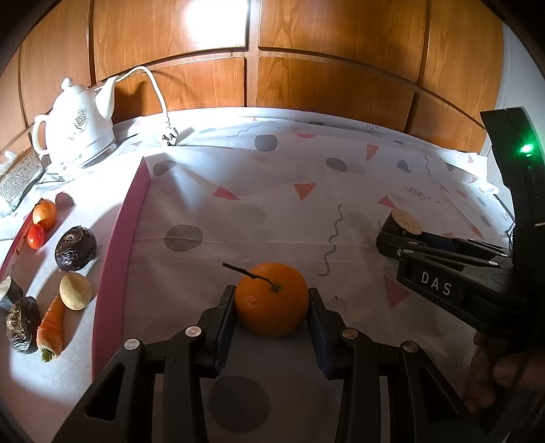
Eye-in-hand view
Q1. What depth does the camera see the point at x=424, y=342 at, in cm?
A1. It's roughly 10.2 cm from the lens.

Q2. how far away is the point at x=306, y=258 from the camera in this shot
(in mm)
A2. About 149 mm.

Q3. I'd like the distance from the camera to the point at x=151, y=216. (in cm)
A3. About 16.5 cm.

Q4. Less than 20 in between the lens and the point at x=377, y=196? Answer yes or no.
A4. yes

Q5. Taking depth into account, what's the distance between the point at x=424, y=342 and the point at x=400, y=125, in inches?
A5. approx 19.5 in

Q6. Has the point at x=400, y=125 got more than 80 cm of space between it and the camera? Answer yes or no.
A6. no

